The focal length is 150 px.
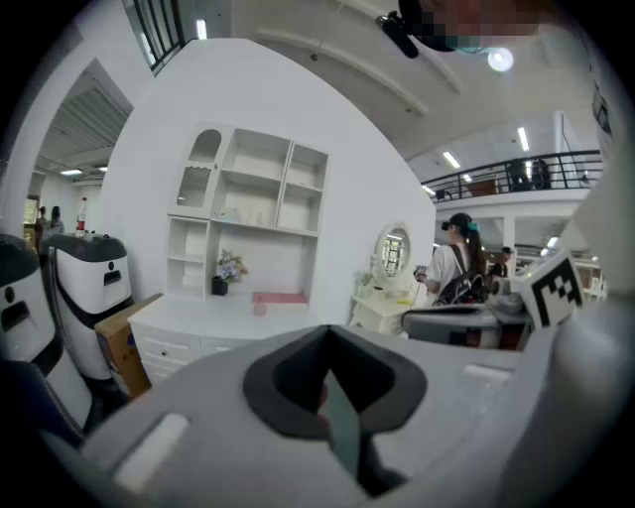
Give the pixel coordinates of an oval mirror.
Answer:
(394,252)

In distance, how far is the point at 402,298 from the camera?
1620 mm

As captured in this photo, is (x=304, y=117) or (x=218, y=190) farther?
(x=304, y=117)

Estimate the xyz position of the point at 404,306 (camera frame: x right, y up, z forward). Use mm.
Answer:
(853, -544, 1364)

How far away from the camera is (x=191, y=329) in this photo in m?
0.547

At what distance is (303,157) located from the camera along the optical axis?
3.742 ft

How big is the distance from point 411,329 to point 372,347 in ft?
0.296

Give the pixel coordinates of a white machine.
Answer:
(89, 278)

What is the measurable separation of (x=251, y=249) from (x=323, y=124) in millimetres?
1375

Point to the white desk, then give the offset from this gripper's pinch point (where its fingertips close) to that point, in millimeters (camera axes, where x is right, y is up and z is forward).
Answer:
(193, 322), offset (-662, -311, 489)

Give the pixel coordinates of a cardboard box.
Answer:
[119,341]

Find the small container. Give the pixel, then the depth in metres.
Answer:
(261, 310), 0.869 metres

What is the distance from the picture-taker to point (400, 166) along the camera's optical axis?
162.9 cm

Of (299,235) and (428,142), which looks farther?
(428,142)

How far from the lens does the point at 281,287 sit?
124.1 centimetres

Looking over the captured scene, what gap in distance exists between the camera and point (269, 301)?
1060 millimetres

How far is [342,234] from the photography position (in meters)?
1.402

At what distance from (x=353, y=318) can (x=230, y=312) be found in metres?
1.162

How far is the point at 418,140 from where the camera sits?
1.968m

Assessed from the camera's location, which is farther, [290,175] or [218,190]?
[290,175]

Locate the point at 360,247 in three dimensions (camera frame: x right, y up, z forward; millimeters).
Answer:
(410, 53, 1494)

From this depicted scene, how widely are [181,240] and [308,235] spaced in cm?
91.0

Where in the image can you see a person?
(455, 265)
